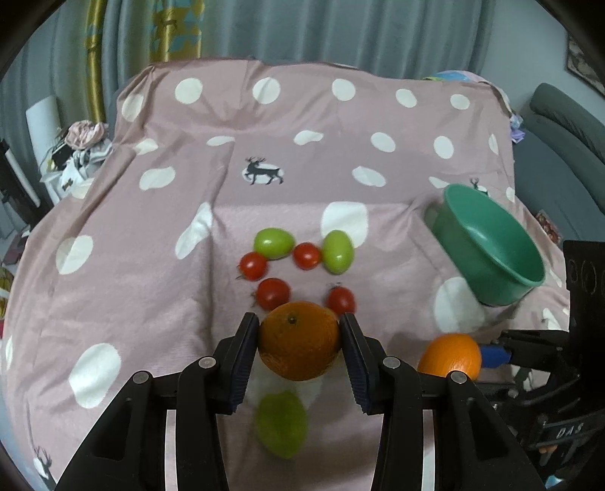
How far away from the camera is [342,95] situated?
489 millimetres

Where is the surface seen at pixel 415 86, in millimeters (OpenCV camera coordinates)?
(347, -521, 499)

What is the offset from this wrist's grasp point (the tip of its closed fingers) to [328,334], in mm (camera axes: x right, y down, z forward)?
(13, 1, -27)

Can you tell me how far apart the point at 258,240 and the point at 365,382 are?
0.610 ft

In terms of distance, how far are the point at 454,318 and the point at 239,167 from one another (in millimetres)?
391

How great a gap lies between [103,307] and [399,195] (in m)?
0.468

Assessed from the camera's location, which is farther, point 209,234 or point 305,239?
point 305,239

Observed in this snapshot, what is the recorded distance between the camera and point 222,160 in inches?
14.89

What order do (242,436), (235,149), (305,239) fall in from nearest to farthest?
(242,436) → (305,239) → (235,149)

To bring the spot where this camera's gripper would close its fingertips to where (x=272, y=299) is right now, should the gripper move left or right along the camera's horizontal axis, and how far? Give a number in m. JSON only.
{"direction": "left", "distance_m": 0.024}

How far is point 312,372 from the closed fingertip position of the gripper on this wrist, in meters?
0.036

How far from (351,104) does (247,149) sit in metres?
0.306

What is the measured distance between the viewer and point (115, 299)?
7.23 inches

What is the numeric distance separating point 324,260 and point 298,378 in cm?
14.8

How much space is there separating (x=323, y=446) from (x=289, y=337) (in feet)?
0.369

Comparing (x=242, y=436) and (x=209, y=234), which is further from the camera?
(x=209, y=234)

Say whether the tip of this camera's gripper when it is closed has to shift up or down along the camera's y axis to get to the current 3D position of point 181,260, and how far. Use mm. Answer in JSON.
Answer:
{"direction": "up", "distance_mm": 33}

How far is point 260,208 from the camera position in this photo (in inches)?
10.41

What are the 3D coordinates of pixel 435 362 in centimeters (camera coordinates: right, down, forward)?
(7.9, 6.2, 11.1)

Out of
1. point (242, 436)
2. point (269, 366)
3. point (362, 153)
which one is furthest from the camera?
point (362, 153)

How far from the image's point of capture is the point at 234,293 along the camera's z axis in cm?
21.4

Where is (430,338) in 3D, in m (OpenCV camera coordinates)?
(0.133, 0.082, 0.202)

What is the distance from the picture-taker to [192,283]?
183 millimetres

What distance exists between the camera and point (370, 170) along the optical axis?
0.427 metres

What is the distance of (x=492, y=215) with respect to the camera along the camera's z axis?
0.994 ft

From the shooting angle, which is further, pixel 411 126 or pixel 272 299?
pixel 411 126

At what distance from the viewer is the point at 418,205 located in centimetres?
30.6
